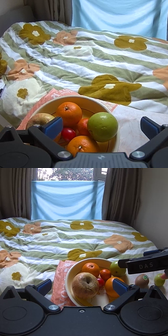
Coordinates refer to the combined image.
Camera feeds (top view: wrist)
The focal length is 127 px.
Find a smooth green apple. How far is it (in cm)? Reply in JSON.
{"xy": [102, 127], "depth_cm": 20.0}
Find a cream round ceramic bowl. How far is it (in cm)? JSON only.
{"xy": [116, 143], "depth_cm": 21.0}
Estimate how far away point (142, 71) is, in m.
0.71
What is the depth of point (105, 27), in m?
1.36
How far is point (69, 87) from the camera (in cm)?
63.3
